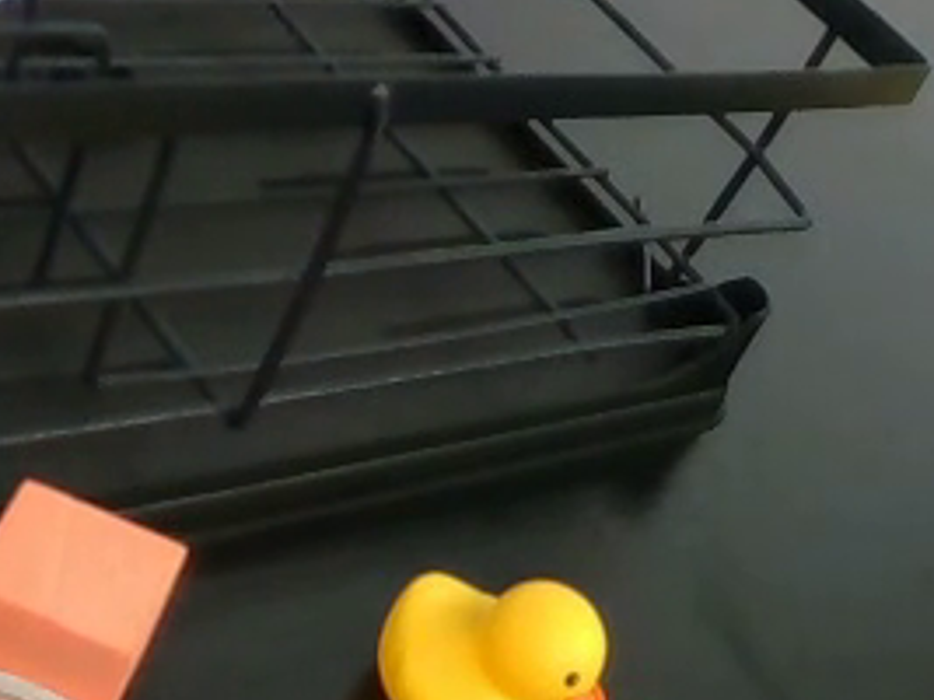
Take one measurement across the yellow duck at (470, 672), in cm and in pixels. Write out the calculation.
Actual size ~ 5.3 cm
Edges: (377, 666), (601, 681)
Size in the image = sqrt((601 - 377)**2 + (681 - 666)**2) = 225 px
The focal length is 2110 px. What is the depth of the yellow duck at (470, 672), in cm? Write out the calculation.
Distance = focal length * actual size / size in the image = 2110 * 5.3 / 225 = 49.7 cm
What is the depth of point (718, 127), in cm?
84.1
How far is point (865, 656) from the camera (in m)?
0.62
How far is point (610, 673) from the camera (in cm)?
56.0
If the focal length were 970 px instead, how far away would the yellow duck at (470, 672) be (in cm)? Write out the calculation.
Distance = focal length * actual size / size in the image = 970 * 5.3 / 225 = 22.8 cm
